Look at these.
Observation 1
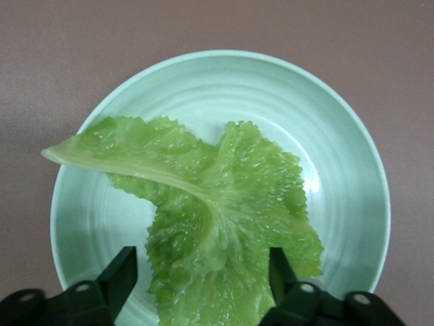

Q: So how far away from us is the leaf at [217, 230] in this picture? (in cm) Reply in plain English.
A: The camera is separated from the leaf at [217, 230] by 15.0cm.
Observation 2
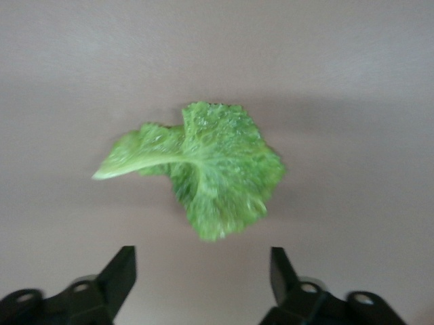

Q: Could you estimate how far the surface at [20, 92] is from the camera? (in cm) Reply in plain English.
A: From the look of it, the surface at [20, 92] is 23.7cm from the camera.
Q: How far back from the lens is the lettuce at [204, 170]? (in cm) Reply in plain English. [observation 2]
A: The camera is separated from the lettuce at [204, 170] by 24.7cm.
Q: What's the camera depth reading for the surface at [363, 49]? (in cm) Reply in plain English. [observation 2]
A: Measured from the camera, the surface at [363, 49] is 23.6cm away.
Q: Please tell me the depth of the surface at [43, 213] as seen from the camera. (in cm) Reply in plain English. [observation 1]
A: The photo places the surface at [43, 213] at a depth of 16.8cm.
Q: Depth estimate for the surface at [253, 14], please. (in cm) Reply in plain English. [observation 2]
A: Along the camera's viewing axis, the surface at [253, 14] is 22.4cm out.
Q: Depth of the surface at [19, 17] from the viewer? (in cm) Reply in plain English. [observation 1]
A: The depth at the surface at [19, 17] is 16.3cm.
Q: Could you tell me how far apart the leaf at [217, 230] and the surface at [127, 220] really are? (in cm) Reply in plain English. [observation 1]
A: The 3D distance between the leaf at [217, 230] and the surface at [127, 220] comes to 5.9cm.
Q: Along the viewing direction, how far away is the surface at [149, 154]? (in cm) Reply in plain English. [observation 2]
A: Relative to the camera, the surface at [149, 154] sits at a depth of 24.3cm.
